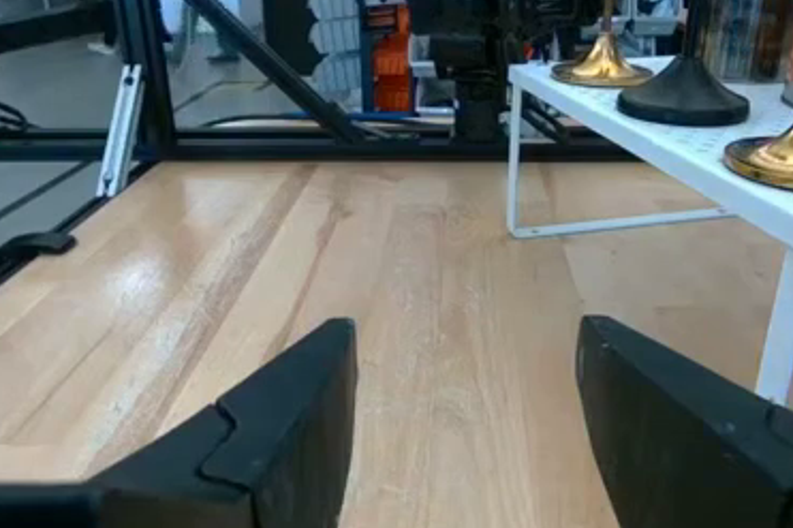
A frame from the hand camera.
What's the forward offset of the rack near (781, 204) from the fingertips along the tool axis (cm)?

About 14.1 cm, forward only.

is the rack near (781, 204) more right than the gripper fingers
True or false?

True.

